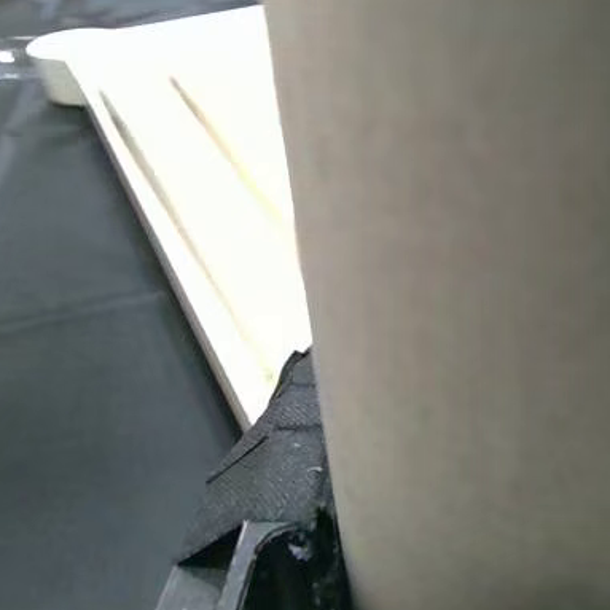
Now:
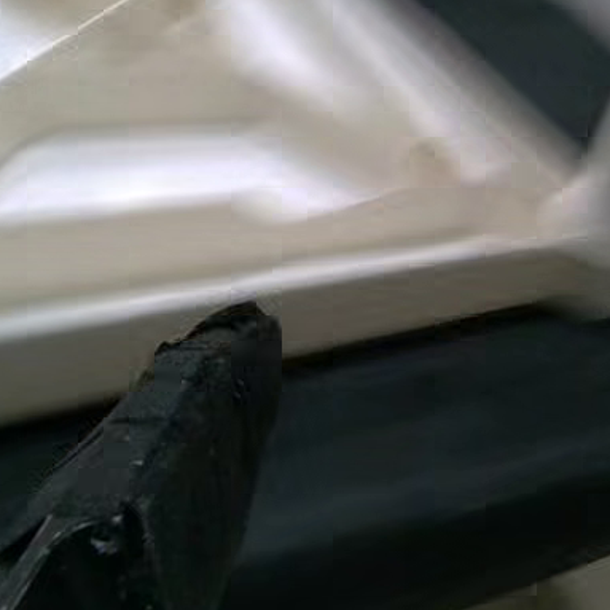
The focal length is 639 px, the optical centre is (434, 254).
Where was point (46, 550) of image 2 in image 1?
on the gripper
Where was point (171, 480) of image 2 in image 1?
on the gripper
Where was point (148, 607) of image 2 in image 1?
on the gripper
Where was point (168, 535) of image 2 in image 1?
on the gripper
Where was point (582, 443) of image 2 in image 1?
out of view
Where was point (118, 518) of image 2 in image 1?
on the gripper
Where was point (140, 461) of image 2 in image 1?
on the gripper
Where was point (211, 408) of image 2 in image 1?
on the gripper
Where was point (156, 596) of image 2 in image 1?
on the gripper
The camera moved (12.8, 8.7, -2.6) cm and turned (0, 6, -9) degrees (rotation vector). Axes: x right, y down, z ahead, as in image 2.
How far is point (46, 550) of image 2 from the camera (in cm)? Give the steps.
In image 1: it moves with the camera, so can't triangulate
Depth by eye ≈ 5.5 cm
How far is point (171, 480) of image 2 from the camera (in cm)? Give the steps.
In image 1: it moves with the camera, so can't triangulate
Depth by eye ≈ 6.4 cm
